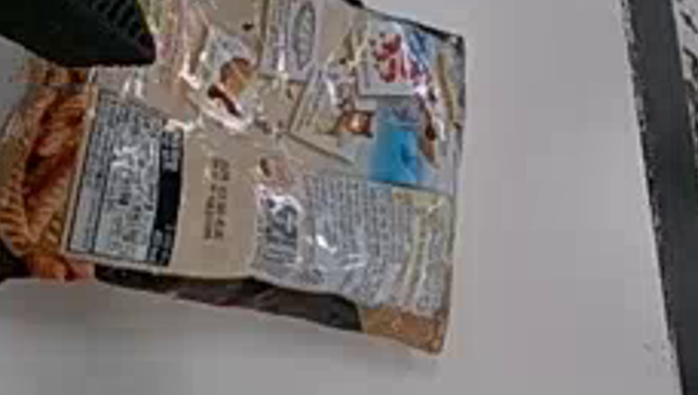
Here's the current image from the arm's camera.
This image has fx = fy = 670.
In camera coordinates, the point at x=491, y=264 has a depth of 15.9 inches.
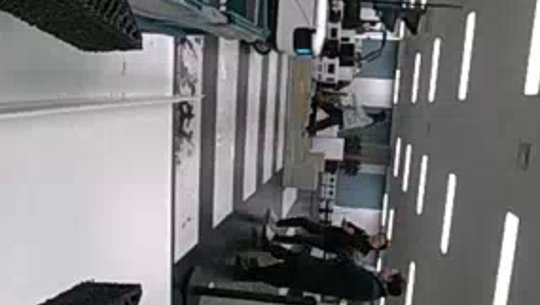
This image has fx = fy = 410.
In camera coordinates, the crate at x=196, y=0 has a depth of 11.0 inches.
